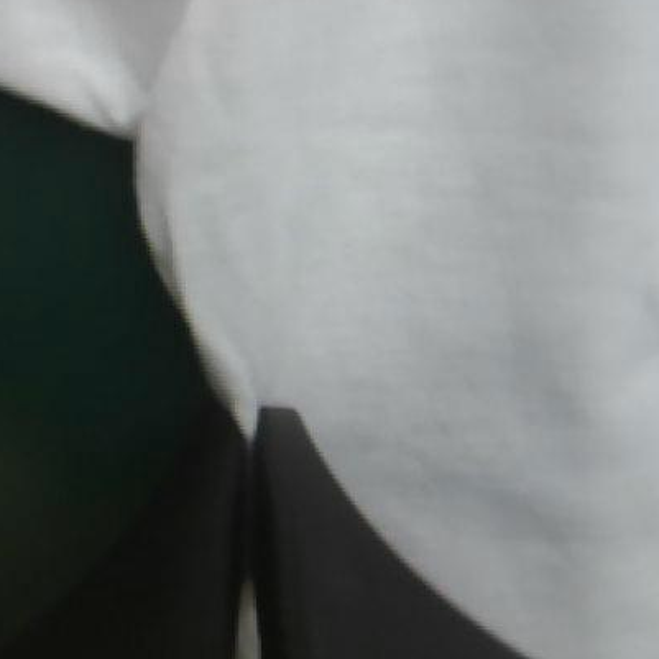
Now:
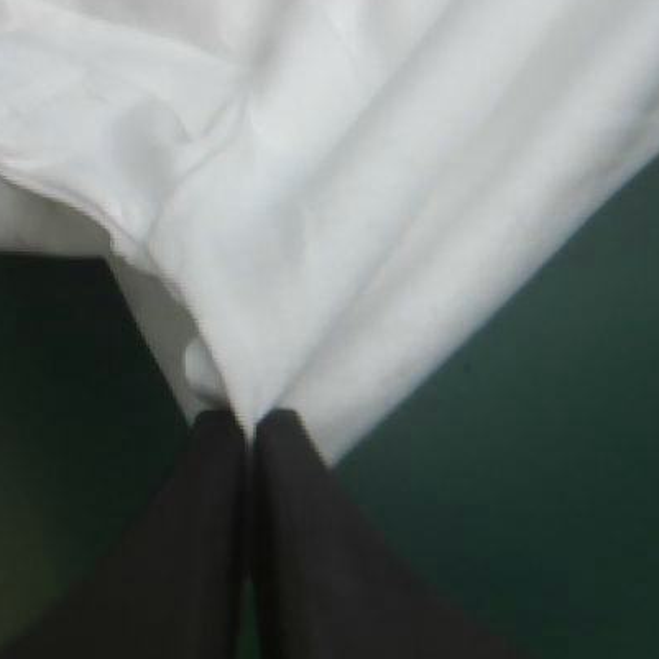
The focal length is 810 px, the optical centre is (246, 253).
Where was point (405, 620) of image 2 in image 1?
on the gripper
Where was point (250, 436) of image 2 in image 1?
on the gripper
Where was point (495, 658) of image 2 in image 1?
on the gripper
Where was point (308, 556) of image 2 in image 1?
on the gripper
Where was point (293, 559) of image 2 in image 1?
on the gripper
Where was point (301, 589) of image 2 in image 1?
on the gripper
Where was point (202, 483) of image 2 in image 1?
on the gripper
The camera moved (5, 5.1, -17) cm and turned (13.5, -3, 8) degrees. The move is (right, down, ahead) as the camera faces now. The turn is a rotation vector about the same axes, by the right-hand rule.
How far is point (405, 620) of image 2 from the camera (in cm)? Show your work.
Same point in image 1: it moves with the camera, so can't triangulate
Depth by eye: about 6.8 cm
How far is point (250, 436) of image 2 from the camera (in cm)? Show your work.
Same point in image 1: it moves with the camera, so can't triangulate
Depth by eye: about 10.7 cm
